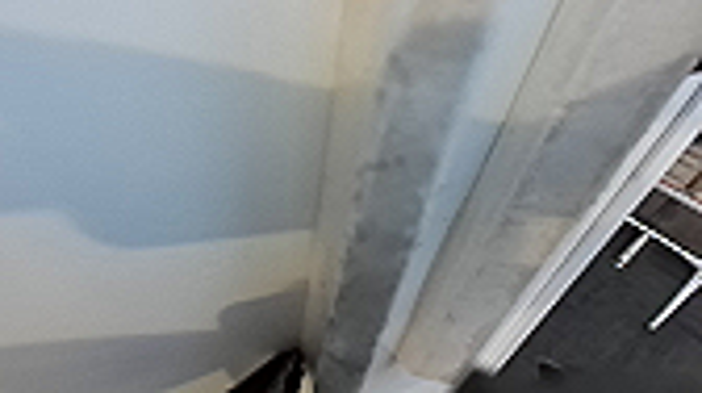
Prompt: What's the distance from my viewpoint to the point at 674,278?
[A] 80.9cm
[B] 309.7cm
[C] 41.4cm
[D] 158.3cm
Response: D

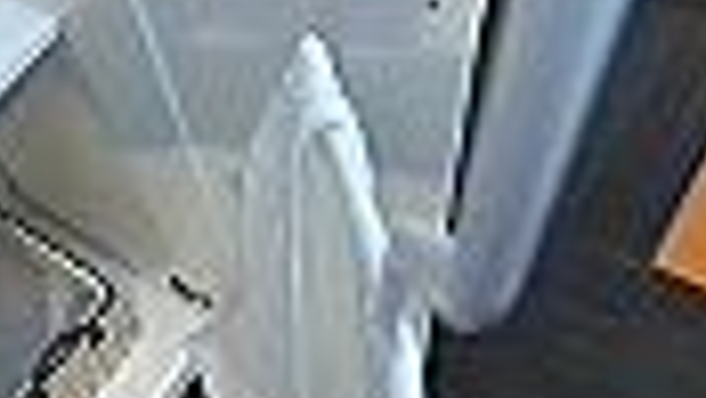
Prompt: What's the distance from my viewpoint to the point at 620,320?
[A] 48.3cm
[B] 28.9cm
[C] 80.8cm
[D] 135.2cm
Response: D

